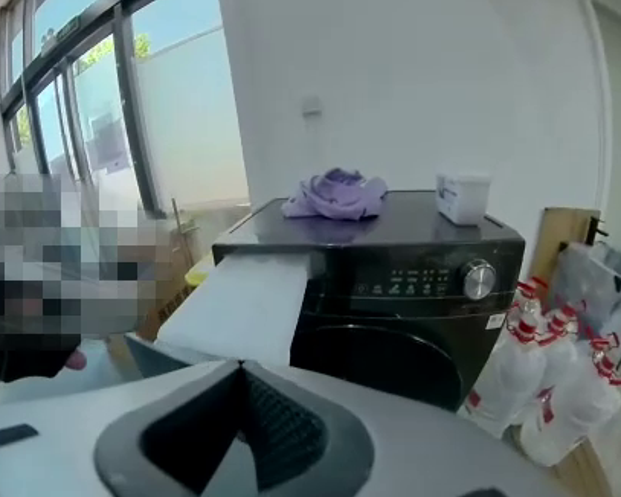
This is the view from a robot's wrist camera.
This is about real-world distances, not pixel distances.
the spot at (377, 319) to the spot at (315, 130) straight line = 95.4 centimeters
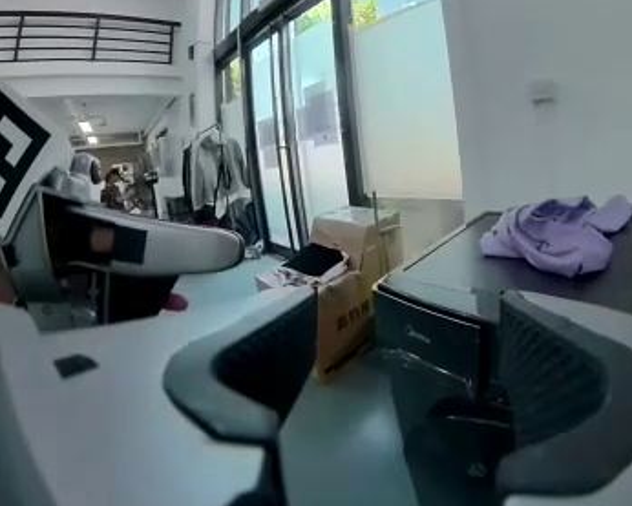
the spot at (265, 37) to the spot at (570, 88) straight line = 290.0 centimeters
